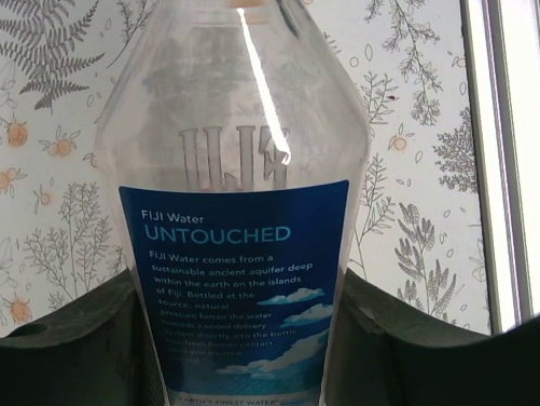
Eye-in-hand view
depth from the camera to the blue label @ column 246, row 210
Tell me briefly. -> It's about 72 mm away.
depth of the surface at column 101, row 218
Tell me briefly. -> It's about 309 mm away.
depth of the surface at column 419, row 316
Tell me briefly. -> It's about 86 mm away.
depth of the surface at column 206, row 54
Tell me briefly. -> It's about 70 mm away.
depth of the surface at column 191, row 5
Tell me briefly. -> It's about 69 mm away.
